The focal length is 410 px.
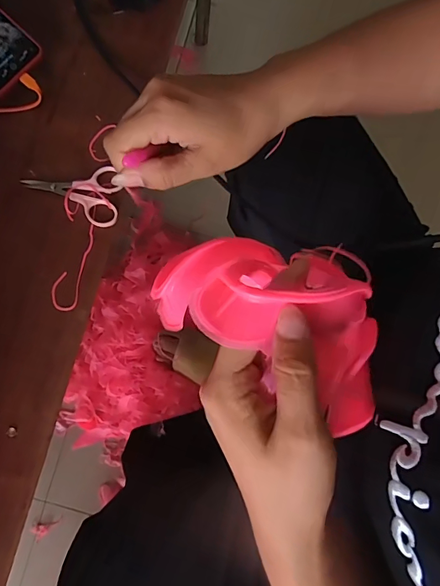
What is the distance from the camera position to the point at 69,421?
2.657 feet

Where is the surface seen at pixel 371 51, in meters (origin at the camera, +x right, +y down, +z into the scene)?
(0.102, -0.168, 0.284)

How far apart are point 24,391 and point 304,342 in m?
0.305

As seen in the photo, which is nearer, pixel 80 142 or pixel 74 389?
pixel 80 142

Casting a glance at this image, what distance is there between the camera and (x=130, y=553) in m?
0.526

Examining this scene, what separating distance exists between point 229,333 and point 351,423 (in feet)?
0.320

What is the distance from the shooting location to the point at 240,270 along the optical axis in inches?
9.34

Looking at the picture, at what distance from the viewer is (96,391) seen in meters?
0.803

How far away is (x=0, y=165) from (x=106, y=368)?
0.472 m

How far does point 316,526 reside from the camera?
211mm

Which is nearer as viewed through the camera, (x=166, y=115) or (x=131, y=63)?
(x=166, y=115)

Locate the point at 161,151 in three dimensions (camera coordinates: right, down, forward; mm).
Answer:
(-40, -95, 261)

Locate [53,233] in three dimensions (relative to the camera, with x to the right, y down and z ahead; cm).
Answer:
(-17.5, -6.4, 40.7)

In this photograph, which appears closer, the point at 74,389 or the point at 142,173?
the point at 142,173

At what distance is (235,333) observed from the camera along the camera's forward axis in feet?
0.687

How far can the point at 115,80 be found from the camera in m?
0.434

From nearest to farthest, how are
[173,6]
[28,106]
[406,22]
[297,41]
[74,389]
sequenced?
[406,22], [28,106], [173,6], [74,389], [297,41]

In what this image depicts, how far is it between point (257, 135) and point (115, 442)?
72.2 centimetres

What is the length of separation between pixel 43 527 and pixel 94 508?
0.099 m

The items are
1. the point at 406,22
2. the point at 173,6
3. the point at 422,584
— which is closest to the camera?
the point at 422,584

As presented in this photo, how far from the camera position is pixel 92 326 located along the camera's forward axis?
82.7 cm

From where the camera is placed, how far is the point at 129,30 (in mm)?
451

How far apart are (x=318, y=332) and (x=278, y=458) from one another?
0.074 meters
